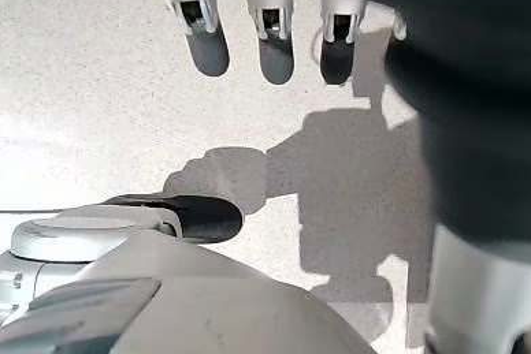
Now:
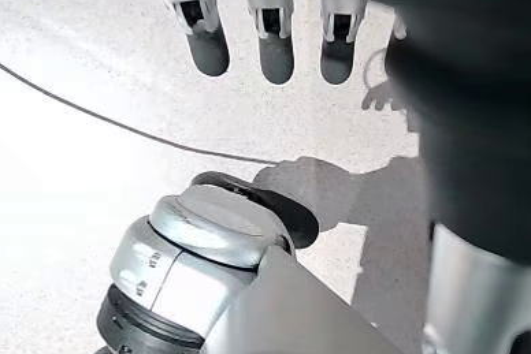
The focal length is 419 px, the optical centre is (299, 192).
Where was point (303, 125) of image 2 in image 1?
[186, 121]
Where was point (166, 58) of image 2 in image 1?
[21, 106]
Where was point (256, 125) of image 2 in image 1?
[141, 137]
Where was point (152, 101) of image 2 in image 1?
[25, 153]
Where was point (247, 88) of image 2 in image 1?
[116, 105]
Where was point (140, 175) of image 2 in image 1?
hidden
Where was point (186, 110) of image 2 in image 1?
[64, 148]
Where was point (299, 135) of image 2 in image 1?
[187, 132]
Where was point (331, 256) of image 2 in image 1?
[264, 231]
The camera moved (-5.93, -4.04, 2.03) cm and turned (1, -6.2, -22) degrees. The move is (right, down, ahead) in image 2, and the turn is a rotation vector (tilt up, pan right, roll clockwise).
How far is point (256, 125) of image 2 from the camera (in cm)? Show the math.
Same point in image 1: (141, 137)
Lens distortion: small
With the camera's turn undone = (141, 137) rotated by (-1, 6.2, 22) degrees = (220, 101)
Shift in x = 220 − 256 = -36 px
Pixels from centre = 220 − 299 = -79 px
Depth = (focal length × move right − pixels from centre × move ahead) ÷ shift = (419 × (-5.93) − (-79) × 2.03) ÷ (-36) = (-2484.67 − (-160.37)) ÷ (-36) = -2324.3 ÷ (-36) = 64.6 cm
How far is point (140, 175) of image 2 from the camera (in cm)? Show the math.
Same point in image 1: hidden, so can't triangulate
Depth ≈ 62.0 cm
